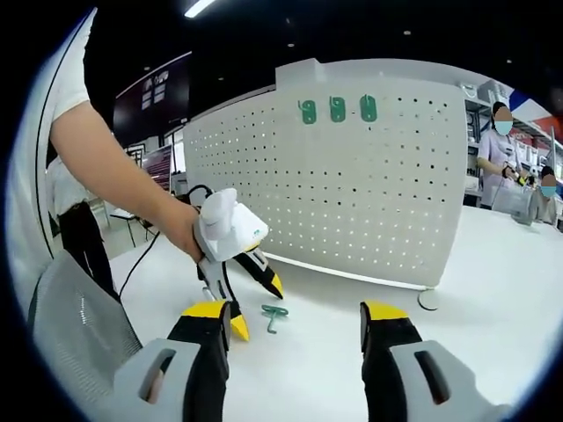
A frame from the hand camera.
[request] How far back is pixel (336, 208) relative to pixel (218, 284), as seen by the camera, in inches? Leave out the unit.
[reply] 4.3
[request] How much distance lies between pixel (336, 208) and pixel (323, 144), point to point, in inches? Leave out the unit.
[reply] 4.5
[request] Can you estimate how far pixel (427, 269) is from pixel (218, 284), in inches? Leave out the unit.
[reply] 13.8
